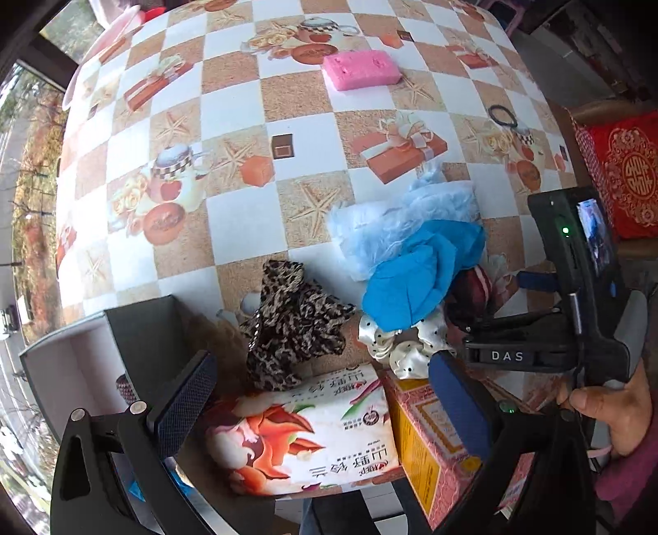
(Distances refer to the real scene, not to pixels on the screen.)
<question>Tell me how far it is between the spot at [190, 91] and the spot at [383, 288]. Tell me briefly.</question>
<answer>approx 28.3 centimetres</answer>
<question>Tell me how far it is between the spot at [256, 180] and the spot at [353, 189]. Tell me briefly.</question>
<answer>approx 8.6 centimetres</answer>
<question>Tell me how far it is between the spot at [378, 333] and the spot at [475, 433]. Tell me briefly.</question>
<answer>approx 11.3 centimetres</answer>
<question>distance from camera to the spot at [338, 169]? Tell me briefly.</question>
<answer>Maybe 20.9 centimetres.</answer>
<question>So how far away from us is the spot at [256, 180] in this picture? Answer in a sentence.</question>
<answer>I'd estimate 20.6 centimetres.</answer>
